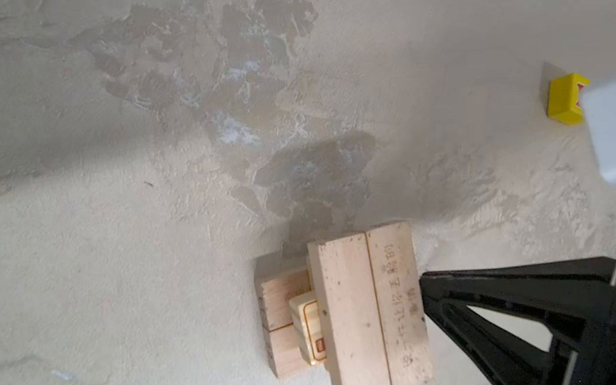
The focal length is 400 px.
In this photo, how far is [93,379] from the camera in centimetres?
19.2

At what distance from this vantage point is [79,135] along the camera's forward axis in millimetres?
196

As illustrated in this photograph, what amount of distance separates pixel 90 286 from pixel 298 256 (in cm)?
10.8

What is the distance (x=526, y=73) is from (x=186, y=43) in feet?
0.83

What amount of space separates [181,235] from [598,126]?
0.605ft

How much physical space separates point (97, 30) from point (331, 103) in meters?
0.13

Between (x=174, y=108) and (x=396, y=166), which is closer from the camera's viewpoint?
(x=174, y=108)

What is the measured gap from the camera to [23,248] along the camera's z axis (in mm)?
185

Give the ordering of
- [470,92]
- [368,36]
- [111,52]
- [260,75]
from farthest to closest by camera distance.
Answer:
[470,92]
[368,36]
[260,75]
[111,52]

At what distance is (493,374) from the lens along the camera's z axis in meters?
0.17

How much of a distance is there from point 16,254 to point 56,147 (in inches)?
1.96

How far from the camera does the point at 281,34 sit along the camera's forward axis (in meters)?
0.24

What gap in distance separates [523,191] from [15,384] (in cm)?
33.2

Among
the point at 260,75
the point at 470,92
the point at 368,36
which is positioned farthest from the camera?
the point at 470,92

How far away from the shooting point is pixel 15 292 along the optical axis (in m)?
0.18

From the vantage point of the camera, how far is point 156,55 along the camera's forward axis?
211 mm

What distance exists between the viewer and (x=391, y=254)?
18.8 centimetres

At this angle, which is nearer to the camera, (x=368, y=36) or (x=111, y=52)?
(x=111, y=52)

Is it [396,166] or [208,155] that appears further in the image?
[396,166]

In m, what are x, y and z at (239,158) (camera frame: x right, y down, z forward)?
(-0.038, -0.018, 0.224)

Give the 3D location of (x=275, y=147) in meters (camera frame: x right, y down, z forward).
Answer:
(-0.019, -0.024, 0.232)

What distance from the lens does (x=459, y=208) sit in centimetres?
27.8

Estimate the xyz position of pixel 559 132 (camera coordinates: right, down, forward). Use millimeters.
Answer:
(204, -45, 321)
